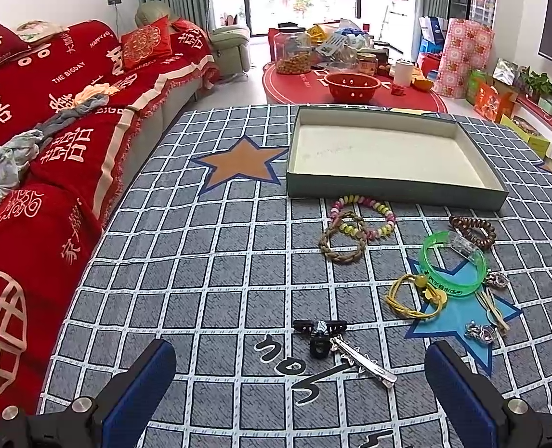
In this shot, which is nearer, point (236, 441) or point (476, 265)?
point (236, 441)

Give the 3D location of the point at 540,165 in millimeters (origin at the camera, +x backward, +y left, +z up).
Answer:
(-404, -512, 136)

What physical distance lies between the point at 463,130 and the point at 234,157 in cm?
38.5

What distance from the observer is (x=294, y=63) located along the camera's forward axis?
1.127 m

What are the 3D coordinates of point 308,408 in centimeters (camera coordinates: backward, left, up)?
(-18.3, -2.2, -13.2)

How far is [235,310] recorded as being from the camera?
0.251 metres

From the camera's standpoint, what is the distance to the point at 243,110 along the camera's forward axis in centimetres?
57.1

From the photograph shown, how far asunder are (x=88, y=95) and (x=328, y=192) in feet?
4.568

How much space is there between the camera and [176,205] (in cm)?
36.9

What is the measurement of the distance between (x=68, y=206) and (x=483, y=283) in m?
0.972

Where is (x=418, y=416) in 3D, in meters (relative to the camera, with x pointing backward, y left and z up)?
(-0.166, -0.104, -0.140)

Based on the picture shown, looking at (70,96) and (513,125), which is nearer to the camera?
(70,96)

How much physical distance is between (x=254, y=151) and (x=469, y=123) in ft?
1.519

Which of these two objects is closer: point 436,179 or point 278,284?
point 278,284

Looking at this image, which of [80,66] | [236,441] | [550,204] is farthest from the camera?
[80,66]

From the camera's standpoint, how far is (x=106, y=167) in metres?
0.933

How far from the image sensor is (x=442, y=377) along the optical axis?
78 mm

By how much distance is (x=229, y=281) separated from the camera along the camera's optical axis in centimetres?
27.4

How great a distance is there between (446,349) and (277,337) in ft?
0.541

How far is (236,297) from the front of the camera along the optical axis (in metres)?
0.260

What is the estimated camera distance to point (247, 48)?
226.1 cm

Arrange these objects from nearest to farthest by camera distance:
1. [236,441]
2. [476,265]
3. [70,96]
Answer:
[236,441], [476,265], [70,96]
